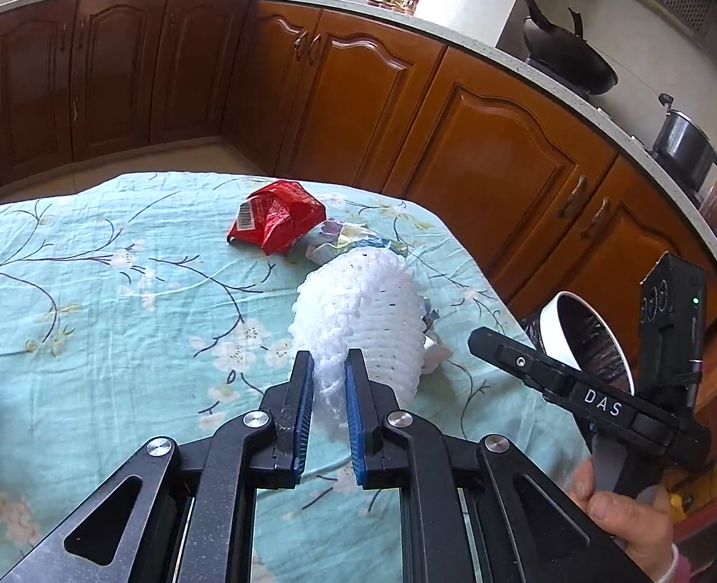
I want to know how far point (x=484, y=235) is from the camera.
The depth is 71.3 centimetres.
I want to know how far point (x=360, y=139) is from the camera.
The depth is 82.9 centimetres.
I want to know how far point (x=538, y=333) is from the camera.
The depth is 33.7 centimetres.
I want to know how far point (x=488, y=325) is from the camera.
The depth is 31.3 centimetres.
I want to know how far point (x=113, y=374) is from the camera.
The depth is 14.6 centimetres.
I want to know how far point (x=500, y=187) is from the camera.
The depth is 64.0 centimetres.
